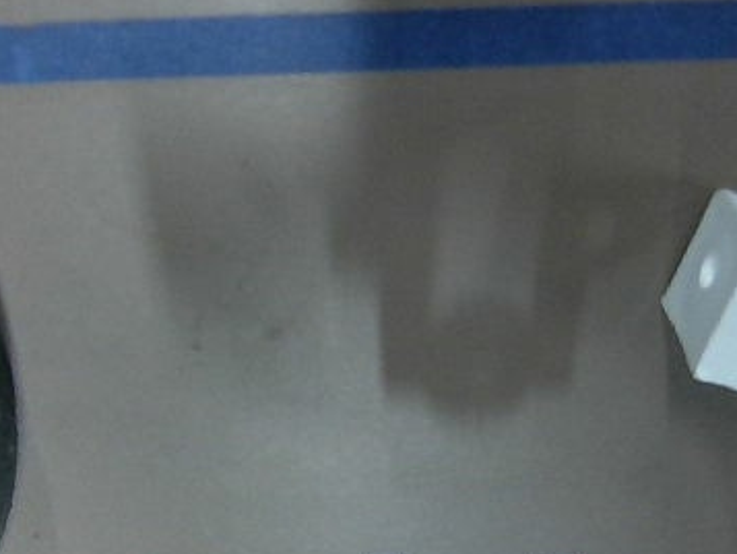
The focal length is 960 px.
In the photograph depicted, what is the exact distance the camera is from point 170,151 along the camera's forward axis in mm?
168

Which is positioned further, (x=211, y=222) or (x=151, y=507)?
(x=151, y=507)

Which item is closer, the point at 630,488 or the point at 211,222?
the point at 211,222

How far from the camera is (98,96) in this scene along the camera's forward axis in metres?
0.165

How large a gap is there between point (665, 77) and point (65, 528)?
148mm

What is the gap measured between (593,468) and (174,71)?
11.1 cm

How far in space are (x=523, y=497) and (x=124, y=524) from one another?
0.082 m

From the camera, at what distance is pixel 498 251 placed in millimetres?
174

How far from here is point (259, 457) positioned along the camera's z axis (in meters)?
0.193

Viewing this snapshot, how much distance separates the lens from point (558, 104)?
0.163 meters

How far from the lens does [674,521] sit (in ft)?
0.644

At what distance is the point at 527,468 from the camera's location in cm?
19.2

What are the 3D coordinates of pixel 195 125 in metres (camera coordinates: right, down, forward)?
(-0.030, -0.026, 0.166)

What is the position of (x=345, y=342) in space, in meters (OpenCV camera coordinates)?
(-0.004, 0.012, 0.182)

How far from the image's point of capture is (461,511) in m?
0.197

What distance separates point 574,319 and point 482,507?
4.6 cm

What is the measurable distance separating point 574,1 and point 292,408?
92mm

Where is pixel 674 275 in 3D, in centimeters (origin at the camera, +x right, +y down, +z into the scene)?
(5.6, 0.0, 17.5)

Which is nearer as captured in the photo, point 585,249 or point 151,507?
point 585,249

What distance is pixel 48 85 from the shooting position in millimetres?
164

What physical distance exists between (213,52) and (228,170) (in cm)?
2.1
